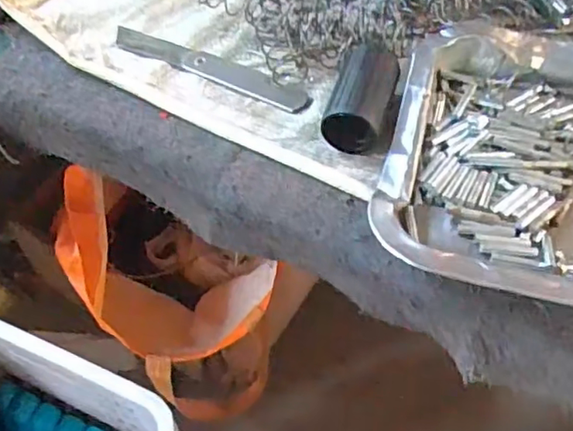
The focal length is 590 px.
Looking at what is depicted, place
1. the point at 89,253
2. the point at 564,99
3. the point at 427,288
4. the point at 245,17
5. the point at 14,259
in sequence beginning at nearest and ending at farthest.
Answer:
1. the point at 427,288
2. the point at 564,99
3. the point at 245,17
4. the point at 89,253
5. the point at 14,259

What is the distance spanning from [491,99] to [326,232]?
13.3 centimetres

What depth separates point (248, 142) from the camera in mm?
353

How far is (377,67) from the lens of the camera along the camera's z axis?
13.45 inches

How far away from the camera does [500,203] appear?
12.05 inches

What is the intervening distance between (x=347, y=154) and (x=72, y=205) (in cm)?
36.5

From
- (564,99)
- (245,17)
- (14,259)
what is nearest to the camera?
(564,99)

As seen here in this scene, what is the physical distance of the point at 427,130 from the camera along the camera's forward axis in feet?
1.09

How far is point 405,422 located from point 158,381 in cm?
42.7

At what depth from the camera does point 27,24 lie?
1.335 feet

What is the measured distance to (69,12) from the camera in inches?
16.48

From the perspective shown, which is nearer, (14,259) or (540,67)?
(540,67)

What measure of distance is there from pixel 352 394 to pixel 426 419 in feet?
0.36

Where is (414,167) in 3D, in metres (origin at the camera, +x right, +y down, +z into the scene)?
(0.069, -0.026, 0.316)

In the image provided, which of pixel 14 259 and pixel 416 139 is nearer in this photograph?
pixel 416 139

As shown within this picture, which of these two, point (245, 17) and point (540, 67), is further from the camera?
point (245, 17)

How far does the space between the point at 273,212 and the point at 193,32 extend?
165mm

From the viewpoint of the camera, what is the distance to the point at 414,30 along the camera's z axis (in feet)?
1.24

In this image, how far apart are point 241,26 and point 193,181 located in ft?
0.43

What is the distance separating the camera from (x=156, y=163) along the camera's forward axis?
0.36 meters

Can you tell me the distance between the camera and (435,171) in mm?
318

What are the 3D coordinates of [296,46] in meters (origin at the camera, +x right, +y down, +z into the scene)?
(0.006, -0.111, 0.385)

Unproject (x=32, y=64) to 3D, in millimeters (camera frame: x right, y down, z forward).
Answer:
(-174, -103, 404)
